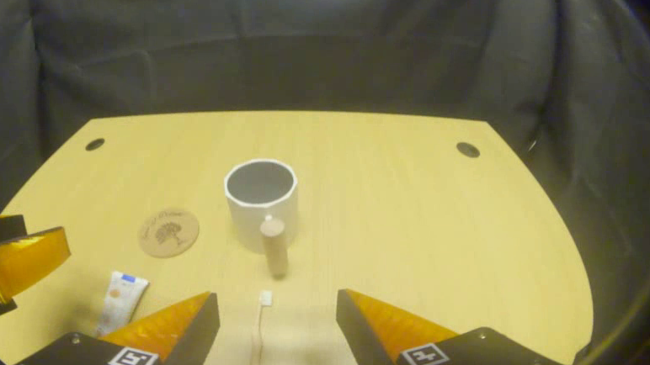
Input: How far is the cup at (261, 193) from where the picture was taken? A rough figure will do. Use a full sentence.
Output: The scene depth at the cup at (261, 193) is 338 mm.
Input: How far off is the toothbrush at (255, 353) from whoever took this picture? A rough figure will do. Use a full sentence.
Output: The camera's distance to the toothbrush at (255, 353) comes out to 219 mm.
Input: Measure pixel (114, 255) to the toothbrush at (255, 353), straight line. A rough figure will do. Use a full sentence.
Output: The distance of pixel (114, 255) from the toothbrush at (255, 353) is about 241 mm.
